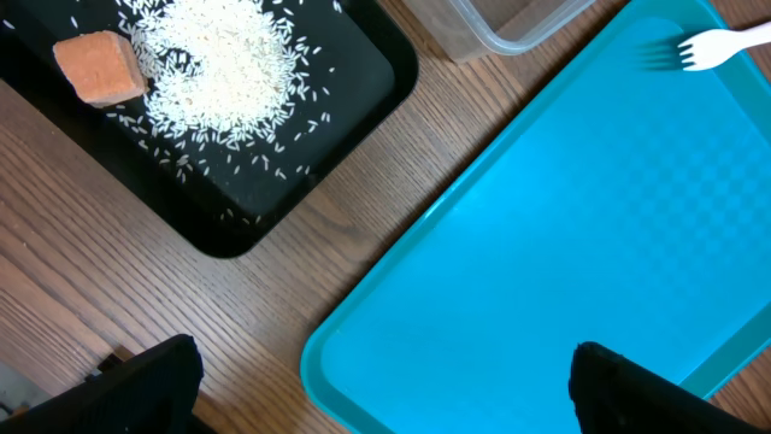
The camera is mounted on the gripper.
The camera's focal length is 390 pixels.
does the tool need to go right to center on the orange cube
(A) Yes
(B) No

B

From the jaws, how far left or right is the black tray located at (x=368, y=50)?

0.013 m left.

Which way is the pale fork from the hand, and how far along each of the hand's axes?
(A) 0.230 m right; 0.062 m down; 0.227 m forward
(B) 0.230 m left; 0.062 m up; 0.227 m forward
(C) 0.230 m right; 0.062 m up; 0.227 m forward
(D) 0.230 m left; 0.062 m down; 0.227 m forward

C

